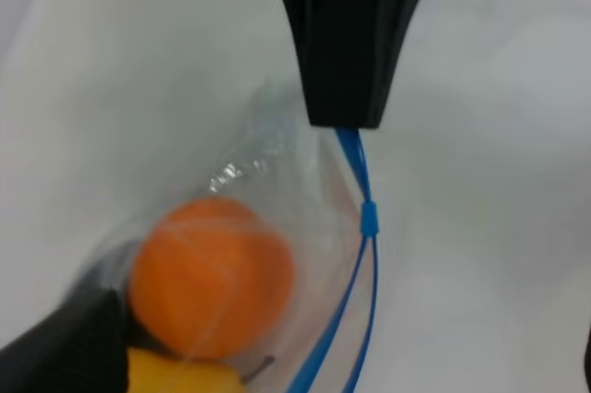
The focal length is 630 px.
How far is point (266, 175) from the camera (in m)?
0.39
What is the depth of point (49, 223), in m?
0.45
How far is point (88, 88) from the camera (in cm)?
48.7
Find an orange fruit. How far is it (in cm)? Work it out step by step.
Position in the image: (211, 279)
Opposite edges: (154, 228), (265, 331)
Size in pixels = sqrt((265 - 154)**2 + (331 - 228)**2) = 151 px
True size ~ 7.8 cm
Depth = focal length * true size / size in pixels = 630 * 7.8 / 151 = 32.5 cm
